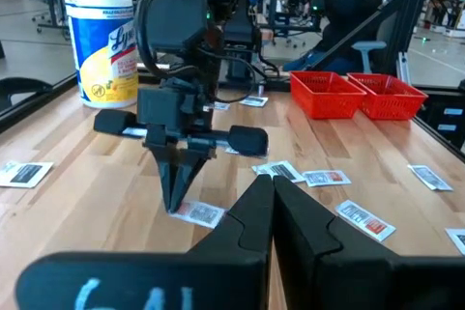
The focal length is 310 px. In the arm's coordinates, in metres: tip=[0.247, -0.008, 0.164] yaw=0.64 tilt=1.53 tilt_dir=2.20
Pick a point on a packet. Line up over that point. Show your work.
Packet: at (197, 214)
Spot straight below the gripper: below the picture
Gap right in the picture ≈ -0.058 m
Gap up in the picture ≈ 0.194 m
Picture right, in the arm's axes = (cos(yaw), sin(yaw)) = (cos(0.64), sin(0.64)) = (0.802, 0.597)
Picture up, in the arm's axes = (-sin(yaw), cos(yaw)) = (-0.597, 0.802)
Move = gap right × picture right + gap up × picture up = -0.058 × (0.802, 0.597) + 0.194 × (-0.597, 0.802) = (-0.162, 0.121) m
New position = tip + move = (0.247, -0.008) + (-0.162, 0.121) = (0.085, 0.113) m
Distance to move = √((-0.162)² + 0.121²) = 0.202 m
Lined up already (within 0.02 m)? 0.202 ≥ 0.02, so no
